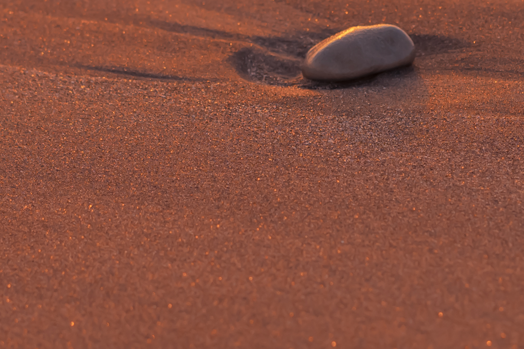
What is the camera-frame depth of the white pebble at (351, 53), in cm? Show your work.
Edge pixels: (302, 70), (413, 41)
Real span across the line of sight ~ 4.4 cm
Span in pixels = sqrt((413 - 302)**2 + (70 - 41)**2) = 115 px
Focal length ~ 10450 px
Depth = focal length * real span / span in pixels = 10450 * 4.4 / 115 = 399.8 cm
